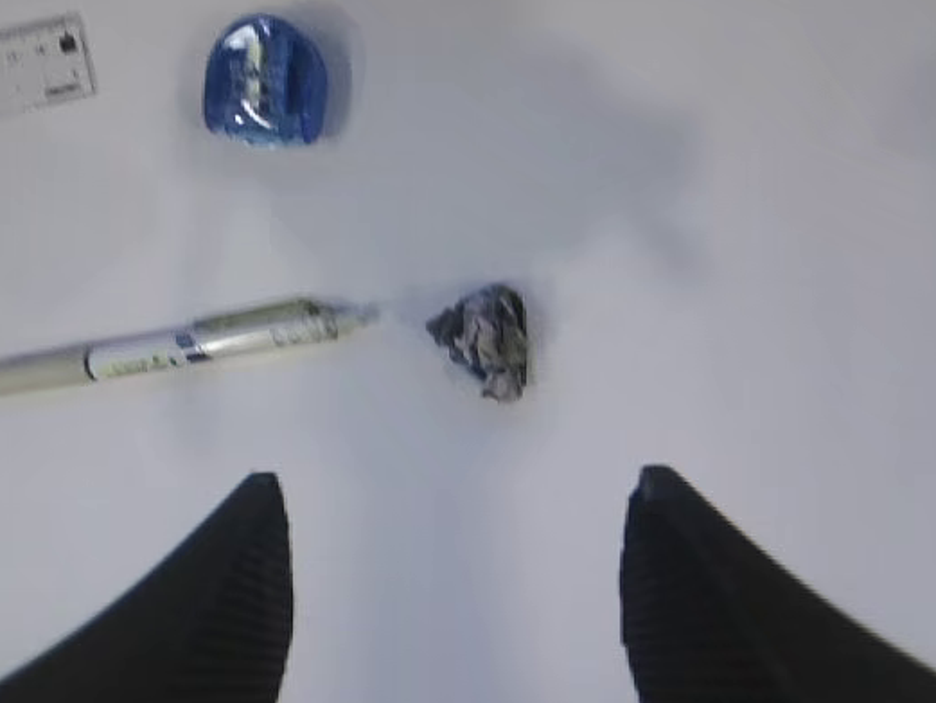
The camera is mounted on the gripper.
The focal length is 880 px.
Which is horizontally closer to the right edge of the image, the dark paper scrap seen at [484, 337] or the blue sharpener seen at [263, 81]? The dark paper scrap
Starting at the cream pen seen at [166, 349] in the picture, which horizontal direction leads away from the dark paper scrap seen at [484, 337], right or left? Left
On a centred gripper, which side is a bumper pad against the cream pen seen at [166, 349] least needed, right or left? Right
